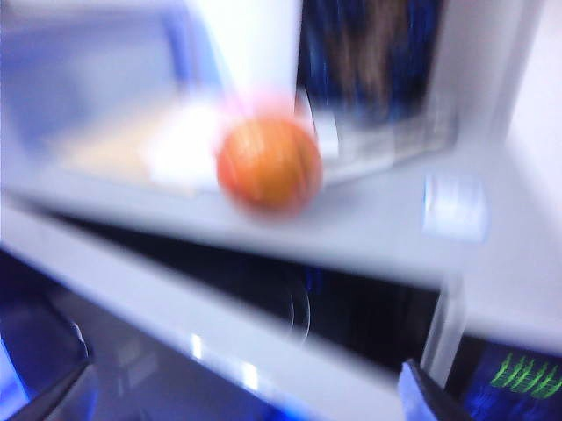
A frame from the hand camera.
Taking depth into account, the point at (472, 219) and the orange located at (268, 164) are 13.5 centimetres apart.
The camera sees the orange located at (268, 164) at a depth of 24.4 centimetres.
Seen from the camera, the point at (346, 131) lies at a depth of 36.5 centimetres.
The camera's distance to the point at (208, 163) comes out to 31.5 centimetres.
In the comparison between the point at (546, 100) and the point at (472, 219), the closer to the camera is the point at (472, 219).
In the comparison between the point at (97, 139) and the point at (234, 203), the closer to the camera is the point at (234, 203).
